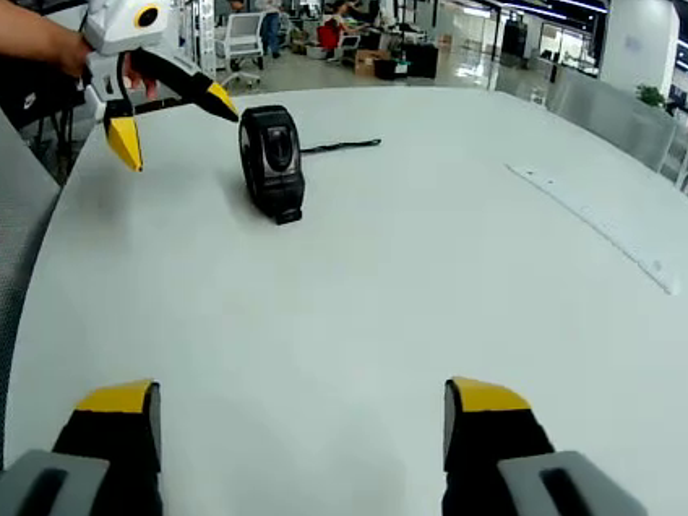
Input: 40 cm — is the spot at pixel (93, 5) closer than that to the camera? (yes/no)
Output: Yes
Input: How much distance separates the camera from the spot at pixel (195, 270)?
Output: The distance from the camera to the spot at pixel (195, 270) is 24.5 cm.
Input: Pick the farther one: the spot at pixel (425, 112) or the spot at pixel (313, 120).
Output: Of the spot at pixel (425, 112) and the spot at pixel (313, 120), the one farther from the camera is the spot at pixel (425, 112).
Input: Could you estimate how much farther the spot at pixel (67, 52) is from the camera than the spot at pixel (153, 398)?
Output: The spot at pixel (67, 52) is more remote from the camera than the spot at pixel (153, 398) by 12.1 cm.
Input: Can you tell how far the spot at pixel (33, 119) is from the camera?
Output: The camera sees the spot at pixel (33, 119) at a depth of 69.7 cm.
